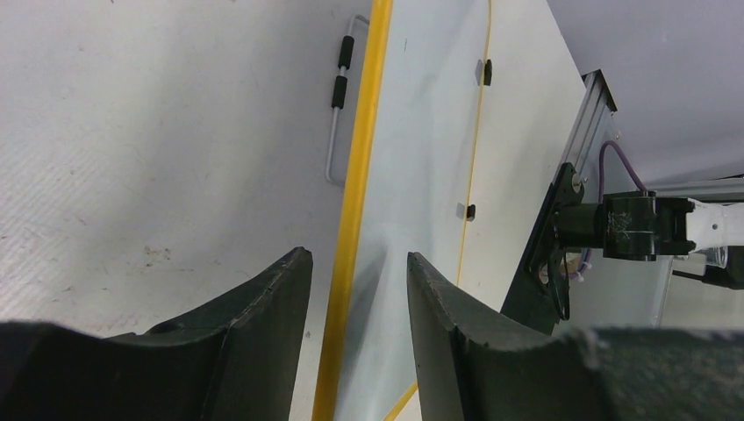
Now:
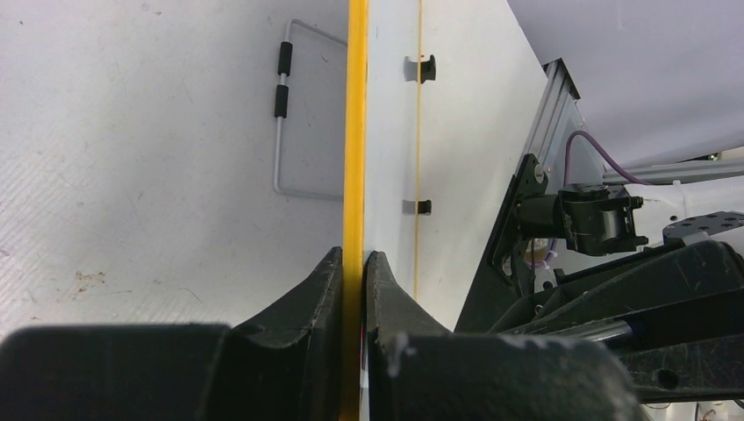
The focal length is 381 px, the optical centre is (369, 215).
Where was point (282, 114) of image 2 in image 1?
[339, 105]
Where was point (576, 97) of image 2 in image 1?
[613, 109]
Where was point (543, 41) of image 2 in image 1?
[583, 52]
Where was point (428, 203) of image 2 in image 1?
[473, 207]
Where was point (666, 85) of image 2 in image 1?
[709, 99]
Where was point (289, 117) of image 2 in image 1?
[345, 108]
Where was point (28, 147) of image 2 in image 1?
[110, 121]
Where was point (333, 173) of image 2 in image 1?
hidden
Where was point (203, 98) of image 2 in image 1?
[269, 85]
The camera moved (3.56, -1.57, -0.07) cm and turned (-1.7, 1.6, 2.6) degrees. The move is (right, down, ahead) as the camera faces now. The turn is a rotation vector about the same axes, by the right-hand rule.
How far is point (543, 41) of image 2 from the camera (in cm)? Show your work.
Same point in image 1: (583, 52)
Lens distortion: small
Without the rotation = (583, 52) rotated by (1.7, -1.6, -2.6) degrees = (564, 32)
Disparity in x = 564 − 543 = 21 px
Pixels from centre = 564 − 369 = 195 px
Depth = (focal length × move right − pixels from centre × move ahead) ÷ disparity = (381 × 3.56 − 195 × (-0.07)) ÷ 21 = (1356.36 − (-13.65)) ÷ 21 = 1370.01 ÷ 21 = 65.2 cm
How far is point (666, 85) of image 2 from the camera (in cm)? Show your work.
Same point in image 1: (709, 99)
Lens distortion: small
Without the rotation = (709, 99) rotated by (1.7, -1.6, -2.6) degrees = (688, 75)
Disparity in x = 688 − 666 = 22 px
Pixels from centre = 688 − 369 = 319 px
Depth = (focal length × move right − pixels from centre × move ahead) ÷ disparity = (381 × 3.56 − 319 × (-0.07)) ÷ 22 = (1356.36 − (-22.33)) ÷ 22 = 1378.69 ÷ 22 = 62.7 cm
